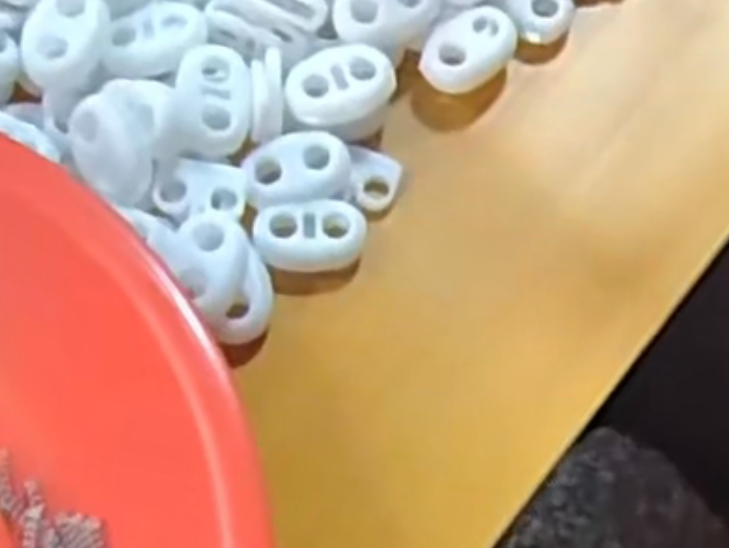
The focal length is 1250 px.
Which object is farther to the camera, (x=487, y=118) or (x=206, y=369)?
(x=487, y=118)

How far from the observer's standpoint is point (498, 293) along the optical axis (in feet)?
0.81

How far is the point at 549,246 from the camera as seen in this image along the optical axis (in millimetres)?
252

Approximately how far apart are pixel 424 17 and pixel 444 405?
80 millimetres

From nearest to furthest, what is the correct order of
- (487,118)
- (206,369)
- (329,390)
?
(206,369) → (329,390) → (487,118)

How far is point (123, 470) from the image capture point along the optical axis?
0.716ft

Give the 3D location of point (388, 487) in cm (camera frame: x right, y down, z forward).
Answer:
(0.5, 4.0, 23.3)

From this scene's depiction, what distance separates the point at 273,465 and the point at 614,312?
0.07 m

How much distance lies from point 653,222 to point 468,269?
0.129 feet

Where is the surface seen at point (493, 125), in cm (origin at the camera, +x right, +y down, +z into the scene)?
(2.7, -3.1, 26.4)

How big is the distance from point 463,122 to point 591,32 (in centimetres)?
3.7

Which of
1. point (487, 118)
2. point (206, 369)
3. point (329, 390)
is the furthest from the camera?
point (487, 118)

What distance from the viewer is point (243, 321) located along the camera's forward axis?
23.8cm

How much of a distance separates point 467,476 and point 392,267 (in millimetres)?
45

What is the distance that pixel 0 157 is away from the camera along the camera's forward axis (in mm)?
228

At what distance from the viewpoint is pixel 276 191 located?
0.25 meters

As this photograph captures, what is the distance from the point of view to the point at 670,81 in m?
0.27

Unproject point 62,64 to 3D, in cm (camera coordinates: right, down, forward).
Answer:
(-5.9, -4.1, 24.7)

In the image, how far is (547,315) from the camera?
9.67 inches

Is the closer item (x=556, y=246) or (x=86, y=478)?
(x=86, y=478)

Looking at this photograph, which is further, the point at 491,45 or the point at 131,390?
the point at 491,45

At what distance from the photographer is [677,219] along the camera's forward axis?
10.04 inches
